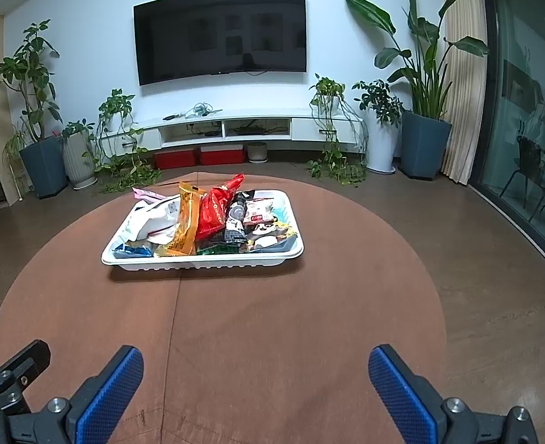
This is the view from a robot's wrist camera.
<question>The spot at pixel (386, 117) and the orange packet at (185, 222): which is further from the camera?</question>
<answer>spot at pixel (386, 117)</answer>
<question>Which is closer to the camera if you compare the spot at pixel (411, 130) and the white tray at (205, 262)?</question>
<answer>white tray at (205, 262)</answer>
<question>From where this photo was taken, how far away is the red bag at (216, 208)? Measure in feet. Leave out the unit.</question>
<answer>1.3</answer>
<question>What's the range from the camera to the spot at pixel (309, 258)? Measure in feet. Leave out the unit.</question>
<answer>1.3</answer>
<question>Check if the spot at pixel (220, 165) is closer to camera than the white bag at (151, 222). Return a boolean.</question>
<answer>false</answer>
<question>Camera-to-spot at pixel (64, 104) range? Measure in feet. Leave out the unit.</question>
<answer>5.9</answer>
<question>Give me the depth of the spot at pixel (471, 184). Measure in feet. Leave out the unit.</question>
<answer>7.5</answer>
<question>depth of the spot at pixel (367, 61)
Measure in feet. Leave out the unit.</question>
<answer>6.6</answer>
